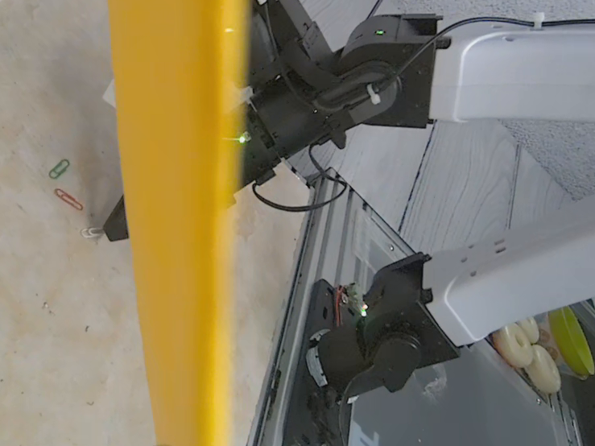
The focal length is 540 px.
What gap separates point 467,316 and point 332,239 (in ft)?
0.842

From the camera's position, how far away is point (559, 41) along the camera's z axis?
0.363 metres

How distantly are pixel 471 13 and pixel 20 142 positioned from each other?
0.533m

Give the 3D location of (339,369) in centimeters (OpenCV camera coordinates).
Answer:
(3.2, 12.7, 55.5)

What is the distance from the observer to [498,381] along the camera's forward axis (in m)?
0.909

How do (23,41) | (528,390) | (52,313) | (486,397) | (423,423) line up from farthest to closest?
1. (528,390)
2. (486,397)
3. (423,423)
4. (23,41)
5. (52,313)

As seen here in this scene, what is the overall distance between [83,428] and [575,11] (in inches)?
25.50

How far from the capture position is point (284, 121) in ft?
1.324

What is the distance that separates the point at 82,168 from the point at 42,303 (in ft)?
0.433

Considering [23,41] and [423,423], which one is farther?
[423,423]

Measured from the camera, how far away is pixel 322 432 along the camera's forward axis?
540mm

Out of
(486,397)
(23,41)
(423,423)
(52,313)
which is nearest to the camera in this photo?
(52,313)

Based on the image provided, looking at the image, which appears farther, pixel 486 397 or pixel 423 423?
pixel 486 397

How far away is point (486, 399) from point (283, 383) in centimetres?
41.7

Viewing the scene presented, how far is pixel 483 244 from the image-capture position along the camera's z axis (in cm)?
49.6

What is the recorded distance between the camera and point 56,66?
48.9cm

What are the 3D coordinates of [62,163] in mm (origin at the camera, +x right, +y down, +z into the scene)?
(-207, -48, 444)

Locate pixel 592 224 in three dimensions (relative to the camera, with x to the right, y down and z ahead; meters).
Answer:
(0.198, -0.004, 0.442)

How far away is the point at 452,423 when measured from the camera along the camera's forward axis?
2.452 ft

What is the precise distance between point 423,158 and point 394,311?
0.438m

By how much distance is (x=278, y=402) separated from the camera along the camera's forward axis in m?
0.522

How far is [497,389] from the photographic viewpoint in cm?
89.2
